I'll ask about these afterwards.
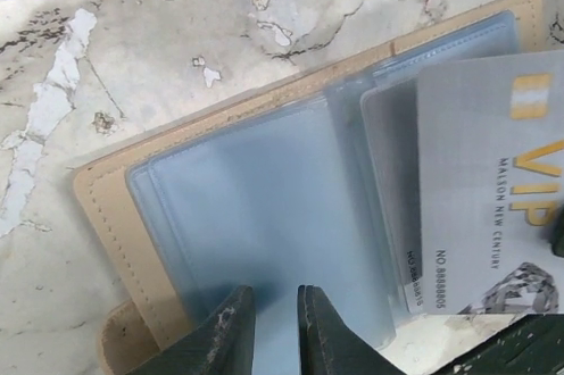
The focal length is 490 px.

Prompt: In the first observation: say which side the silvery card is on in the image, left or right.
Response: right

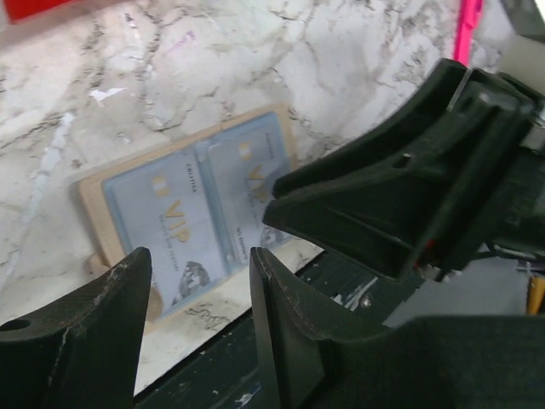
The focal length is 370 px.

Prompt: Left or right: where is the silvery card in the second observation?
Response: left

